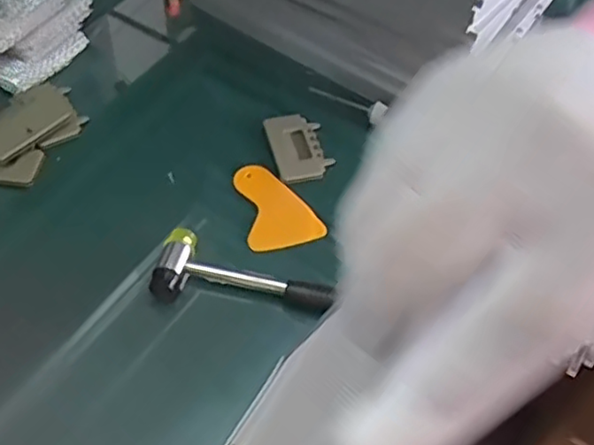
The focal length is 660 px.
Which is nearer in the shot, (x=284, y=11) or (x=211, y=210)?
(x=284, y=11)

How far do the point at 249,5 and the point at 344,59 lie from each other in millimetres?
130

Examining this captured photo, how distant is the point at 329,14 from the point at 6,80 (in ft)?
1.145

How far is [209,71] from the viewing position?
829 millimetres

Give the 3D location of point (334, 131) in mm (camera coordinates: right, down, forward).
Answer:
(43, -105, 766)

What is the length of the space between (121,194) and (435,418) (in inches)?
36.04

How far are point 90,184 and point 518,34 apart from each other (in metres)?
0.628

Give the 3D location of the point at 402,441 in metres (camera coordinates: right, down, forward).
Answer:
(0.022, 0.046, 0.141)

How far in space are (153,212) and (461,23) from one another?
592 millimetres

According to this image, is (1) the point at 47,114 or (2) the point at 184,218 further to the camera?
(2) the point at 184,218

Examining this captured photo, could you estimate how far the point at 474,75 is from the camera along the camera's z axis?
0.178 metres

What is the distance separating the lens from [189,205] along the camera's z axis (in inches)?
40.09

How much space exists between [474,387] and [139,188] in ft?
2.965

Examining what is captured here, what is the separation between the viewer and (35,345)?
3.050 feet

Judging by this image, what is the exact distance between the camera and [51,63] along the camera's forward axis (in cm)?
70.8

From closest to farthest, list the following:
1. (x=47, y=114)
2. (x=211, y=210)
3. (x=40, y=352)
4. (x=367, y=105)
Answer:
(x=47, y=114), (x=367, y=105), (x=40, y=352), (x=211, y=210)

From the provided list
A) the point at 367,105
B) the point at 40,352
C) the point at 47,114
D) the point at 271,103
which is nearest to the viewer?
the point at 47,114

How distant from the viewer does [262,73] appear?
2.605ft

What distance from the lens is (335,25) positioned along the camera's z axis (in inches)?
27.34

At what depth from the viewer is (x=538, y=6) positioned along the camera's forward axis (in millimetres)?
709

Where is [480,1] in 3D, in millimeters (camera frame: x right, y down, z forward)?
(150, -182, 548)

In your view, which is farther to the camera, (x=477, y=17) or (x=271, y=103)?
(x=271, y=103)

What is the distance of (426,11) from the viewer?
1.992 ft
